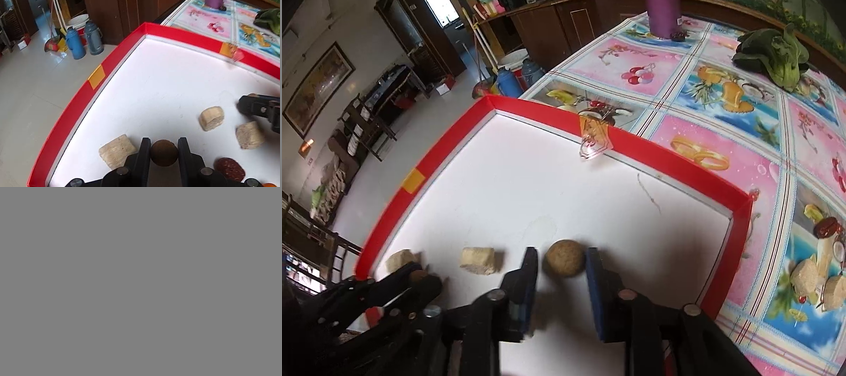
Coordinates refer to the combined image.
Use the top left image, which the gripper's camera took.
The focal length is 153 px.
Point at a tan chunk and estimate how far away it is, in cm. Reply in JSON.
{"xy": [116, 151], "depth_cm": 10.4}
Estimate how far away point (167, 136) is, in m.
0.14
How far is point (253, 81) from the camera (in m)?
0.19
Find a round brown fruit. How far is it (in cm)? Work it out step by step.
Location: (164, 156)
Edges: (164, 139), (164, 167)
Size in the image = 167 - 139 = 28 px
Physical size ≈ 2.1 cm
Distance = focal length × physical size / size in the image = 153 × 2.1 / 28 = 11.5 cm
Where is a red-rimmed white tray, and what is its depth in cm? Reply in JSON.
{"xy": [124, 57], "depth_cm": 18.7}
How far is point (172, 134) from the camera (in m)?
0.14
